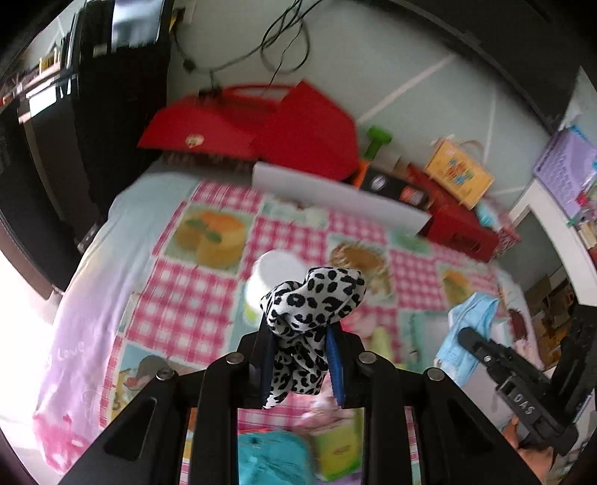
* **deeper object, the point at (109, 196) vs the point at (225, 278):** the point at (109, 196)
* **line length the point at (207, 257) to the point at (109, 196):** 44.2 centimeters
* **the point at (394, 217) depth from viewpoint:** 47.4 centimeters
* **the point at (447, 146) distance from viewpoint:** 51.0 centimeters
